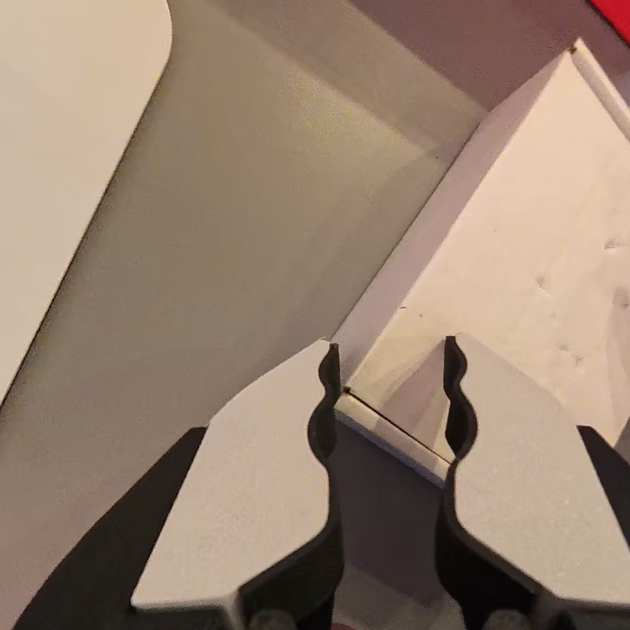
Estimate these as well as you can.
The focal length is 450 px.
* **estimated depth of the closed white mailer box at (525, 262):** 14.7cm
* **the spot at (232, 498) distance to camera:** 7.6cm
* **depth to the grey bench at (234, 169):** 17.9cm
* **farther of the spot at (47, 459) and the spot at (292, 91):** the spot at (292, 91)
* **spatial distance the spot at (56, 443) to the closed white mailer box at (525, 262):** 16.2cm
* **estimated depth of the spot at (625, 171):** 16.1cm
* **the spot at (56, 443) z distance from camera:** 15.2cm
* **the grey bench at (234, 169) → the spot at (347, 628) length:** 18.4cm
